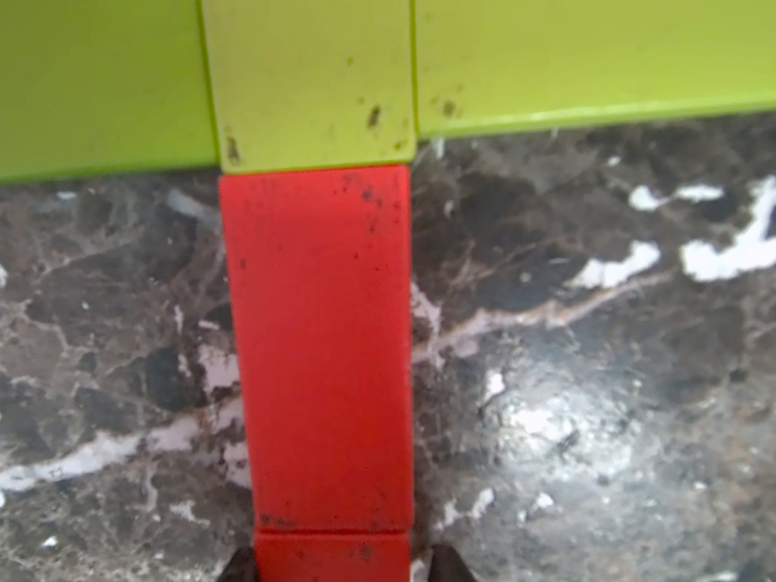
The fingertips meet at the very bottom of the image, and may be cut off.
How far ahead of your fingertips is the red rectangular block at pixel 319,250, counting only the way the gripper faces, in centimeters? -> Looks like 0.6 cm.
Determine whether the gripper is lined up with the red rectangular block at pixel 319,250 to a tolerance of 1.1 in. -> no
